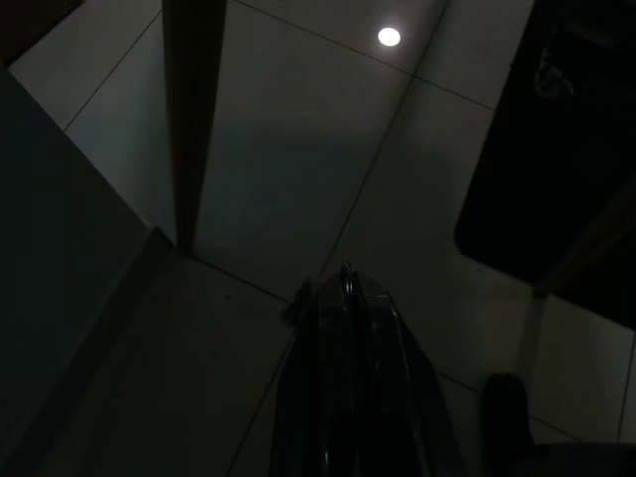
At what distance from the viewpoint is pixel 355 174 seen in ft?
2.61

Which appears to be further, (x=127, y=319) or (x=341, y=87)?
(x=341, y=87)

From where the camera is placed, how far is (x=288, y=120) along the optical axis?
82.1 cm

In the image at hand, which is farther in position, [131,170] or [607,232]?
[131,170]

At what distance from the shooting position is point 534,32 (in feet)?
3.11

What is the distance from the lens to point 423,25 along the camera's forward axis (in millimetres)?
929

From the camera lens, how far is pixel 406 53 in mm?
900

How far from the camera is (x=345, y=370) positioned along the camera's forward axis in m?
0.07

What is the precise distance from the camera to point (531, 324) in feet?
2.37

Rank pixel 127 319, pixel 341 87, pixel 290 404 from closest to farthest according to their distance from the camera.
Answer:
pixel 290 404 → pixel 127 319 → pixel 341 87

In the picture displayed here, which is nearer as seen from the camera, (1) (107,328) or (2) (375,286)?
(2) (375,286)

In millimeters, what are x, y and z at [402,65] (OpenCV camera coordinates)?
(190, -390, 889)

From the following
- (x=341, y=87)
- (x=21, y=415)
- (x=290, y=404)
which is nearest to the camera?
(x=290, y=404)

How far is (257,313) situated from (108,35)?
0.70 metres

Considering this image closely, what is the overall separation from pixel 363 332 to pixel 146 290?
68.4cm

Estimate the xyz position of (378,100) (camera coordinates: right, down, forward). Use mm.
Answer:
(131, -299, 857)

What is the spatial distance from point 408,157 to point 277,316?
417mm

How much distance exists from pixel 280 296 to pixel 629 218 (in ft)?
1.72

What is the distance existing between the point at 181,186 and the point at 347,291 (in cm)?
48.4

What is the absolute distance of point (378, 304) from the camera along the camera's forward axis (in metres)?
0.09

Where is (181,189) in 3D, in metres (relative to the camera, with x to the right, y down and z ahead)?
(-0.186, -0.066, 0.541)

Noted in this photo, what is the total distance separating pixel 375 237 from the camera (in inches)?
29.76

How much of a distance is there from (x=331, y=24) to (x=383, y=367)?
0.98 m
